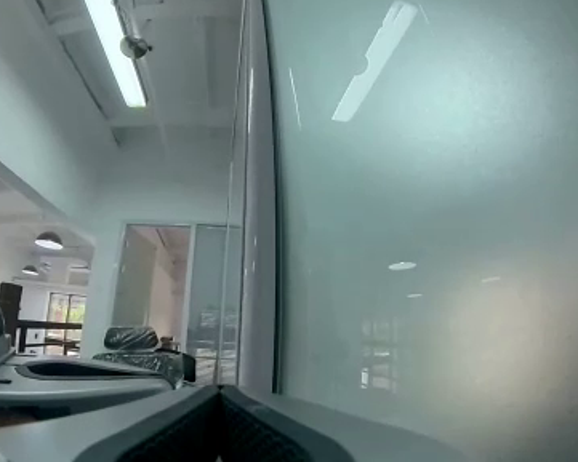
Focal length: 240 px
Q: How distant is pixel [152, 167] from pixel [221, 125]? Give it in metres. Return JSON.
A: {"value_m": 1.20}
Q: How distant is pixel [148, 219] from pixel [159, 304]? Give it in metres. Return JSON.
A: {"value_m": 1.31}
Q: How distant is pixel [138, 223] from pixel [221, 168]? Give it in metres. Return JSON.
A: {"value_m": 1.47}
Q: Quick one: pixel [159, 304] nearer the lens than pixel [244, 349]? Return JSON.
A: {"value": false}
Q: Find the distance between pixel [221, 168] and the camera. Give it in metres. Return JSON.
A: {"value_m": 3.53}
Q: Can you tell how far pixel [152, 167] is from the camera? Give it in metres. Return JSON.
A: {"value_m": 3.25}
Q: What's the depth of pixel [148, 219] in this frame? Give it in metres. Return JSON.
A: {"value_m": 3.01}
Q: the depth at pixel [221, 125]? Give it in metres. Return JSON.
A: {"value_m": 3.36}
